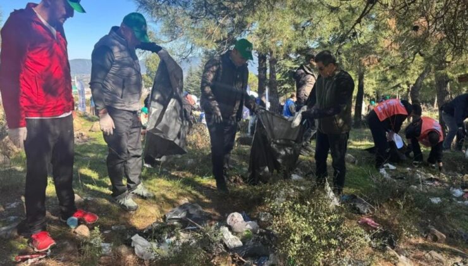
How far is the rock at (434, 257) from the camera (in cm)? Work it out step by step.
Opposite edges: (424, 253), (446, 261)
Real span ≈ 17.6 cm
Apparent span = √((446 - 424)² + (261 - 253)²) = 23 px
Focal length ≈ 330 px
Distance from the camera = focal length · real span / apparent span = 330 · 17.6 / 23 = 252.5 cm
